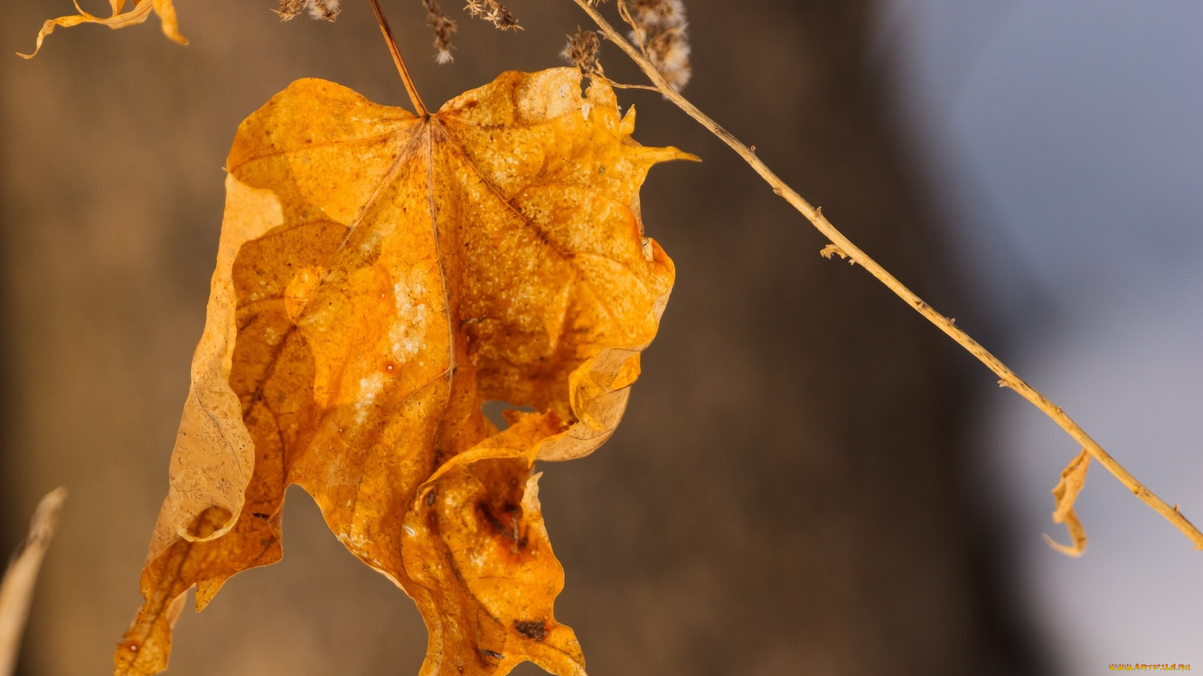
Need to know how long the small brown leaf fragment at (1066,504) is before moving on. Report lengths in cm. Just the number.
1.7
what depth is the small brown leaf fragment at (1066,504) at
Report lengths in cm. Just the number.
12.0
